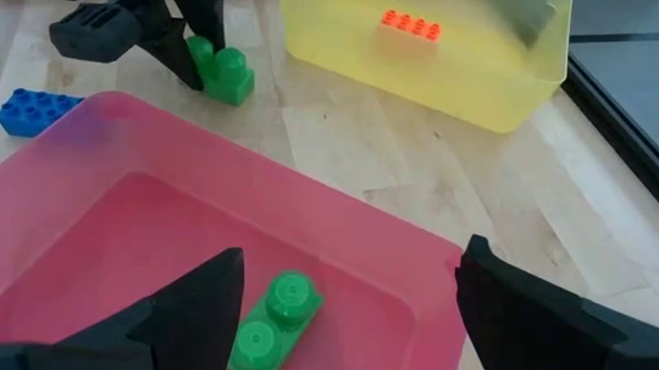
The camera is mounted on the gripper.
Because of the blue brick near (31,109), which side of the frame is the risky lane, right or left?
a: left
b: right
a
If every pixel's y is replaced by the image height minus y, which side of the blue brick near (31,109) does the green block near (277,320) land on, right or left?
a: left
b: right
b
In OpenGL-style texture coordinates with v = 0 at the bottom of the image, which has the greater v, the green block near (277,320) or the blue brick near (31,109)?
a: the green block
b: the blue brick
b
